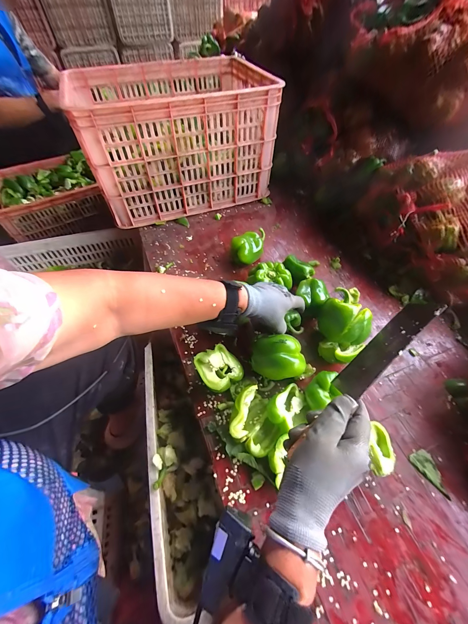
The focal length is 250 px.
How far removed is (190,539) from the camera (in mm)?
440

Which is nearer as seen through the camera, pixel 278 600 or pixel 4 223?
pixel 278 600

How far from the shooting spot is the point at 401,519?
35.6cm

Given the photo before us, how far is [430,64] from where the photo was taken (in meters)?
0.515

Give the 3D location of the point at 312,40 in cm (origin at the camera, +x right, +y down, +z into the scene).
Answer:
(24.4, -84.9, 76.9)

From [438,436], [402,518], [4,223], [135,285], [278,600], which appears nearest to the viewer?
[278,600]

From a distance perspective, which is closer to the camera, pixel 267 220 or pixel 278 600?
pixel 278 600

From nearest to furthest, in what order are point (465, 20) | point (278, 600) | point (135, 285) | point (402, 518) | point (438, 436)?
point (278, 600)
point (135, 285)
point (402, 518)
point (438, 436)
point (465, 20)

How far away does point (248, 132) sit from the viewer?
63.4cm

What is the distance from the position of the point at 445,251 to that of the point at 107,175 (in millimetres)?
783

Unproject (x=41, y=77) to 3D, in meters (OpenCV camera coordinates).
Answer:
(-0.822, -1.002, 1.052)

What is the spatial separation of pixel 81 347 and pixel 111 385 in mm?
214

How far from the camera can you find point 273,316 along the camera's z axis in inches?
16.41

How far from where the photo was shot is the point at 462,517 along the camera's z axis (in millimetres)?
357

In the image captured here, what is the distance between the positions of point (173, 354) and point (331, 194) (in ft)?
2.131

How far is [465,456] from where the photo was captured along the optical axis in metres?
0.392

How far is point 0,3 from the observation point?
1060 mm

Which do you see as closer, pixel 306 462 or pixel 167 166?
pixel 306 462

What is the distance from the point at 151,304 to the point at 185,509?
40.8cm

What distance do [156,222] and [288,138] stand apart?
1.839ft

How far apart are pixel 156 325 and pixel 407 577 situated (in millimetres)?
466

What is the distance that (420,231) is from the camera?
0.529 m

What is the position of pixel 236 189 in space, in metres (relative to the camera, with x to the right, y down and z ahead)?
(0.007, -0.367, 0.740)
